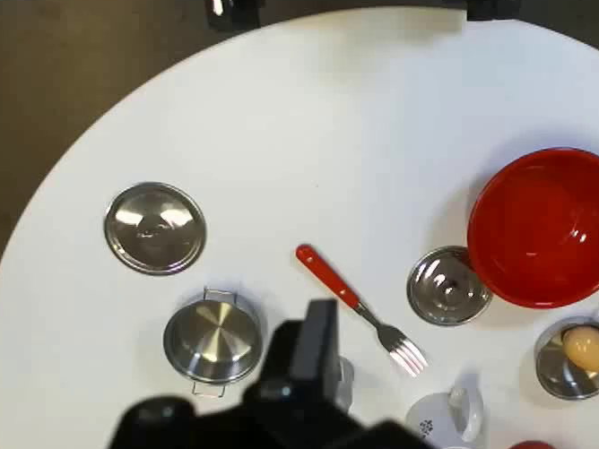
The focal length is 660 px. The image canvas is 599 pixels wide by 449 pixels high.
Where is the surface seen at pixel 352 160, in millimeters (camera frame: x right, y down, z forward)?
(54, -63, 653)

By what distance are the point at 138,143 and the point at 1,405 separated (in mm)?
351

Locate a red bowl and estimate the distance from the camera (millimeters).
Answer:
[551,228], 651 millimeters

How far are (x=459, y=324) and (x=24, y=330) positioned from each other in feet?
1.53

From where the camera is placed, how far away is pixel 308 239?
683 mm

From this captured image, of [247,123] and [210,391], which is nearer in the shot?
[247,123]

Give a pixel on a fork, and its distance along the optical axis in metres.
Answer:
(354, 301), 0.692 metres

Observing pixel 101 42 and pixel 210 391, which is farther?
pixel 101 42

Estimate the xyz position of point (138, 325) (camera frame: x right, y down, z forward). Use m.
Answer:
(-0.169, 0.109, 0.730)

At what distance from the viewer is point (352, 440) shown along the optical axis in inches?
3.78

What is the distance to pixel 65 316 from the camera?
73.5 centimetres

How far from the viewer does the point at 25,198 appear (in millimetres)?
1593

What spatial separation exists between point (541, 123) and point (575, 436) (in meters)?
0.38

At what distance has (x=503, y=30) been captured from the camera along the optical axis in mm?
601

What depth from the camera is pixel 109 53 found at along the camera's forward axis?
4.814 ft

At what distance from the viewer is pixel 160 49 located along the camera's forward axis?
1.45 m

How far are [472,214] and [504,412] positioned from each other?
0.27 metres

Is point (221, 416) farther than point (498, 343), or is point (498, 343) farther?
point (498, 343)

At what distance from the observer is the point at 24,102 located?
1.52 metres
